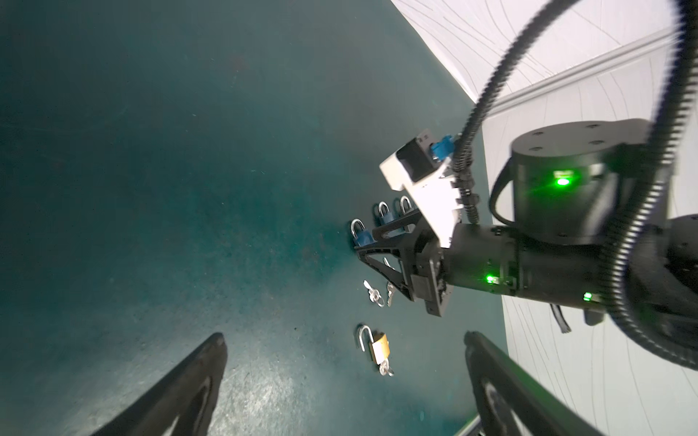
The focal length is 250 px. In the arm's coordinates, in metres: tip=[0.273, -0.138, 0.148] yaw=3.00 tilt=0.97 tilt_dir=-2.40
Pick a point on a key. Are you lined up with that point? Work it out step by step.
Key: pixel (385, 369)
Where the gripper would land if lowered vertically: (219, 309)
Error right in the image ~ 0.203 m
Error up in the image ~ -0.086 m
Image right, in the arm's axes = (cos(yaw), sin(yaw)) = (cos(3.00), sin(3.00)) = (-0.990, 0.141)
Image up, in the arm's axes = (-sin(yaw), cos(yaw)) = (-0.141, -0.990)
Move = error right * image right + error up * image up = 0.203 * (-0.990, 0.141) + (-0.086) * (-0.141, -0.990) = (-0.189, 0.114) m
Target = tip + move = (0.273, -0.138) + (-0.189, 0.114) = (0.084, -0.024) m
Distance to move = sqrt((-0.189)**2 + 0.114**2) = 0.221 m
Lined up (within 0.02 m)? 0.221 >= 0.02, so no
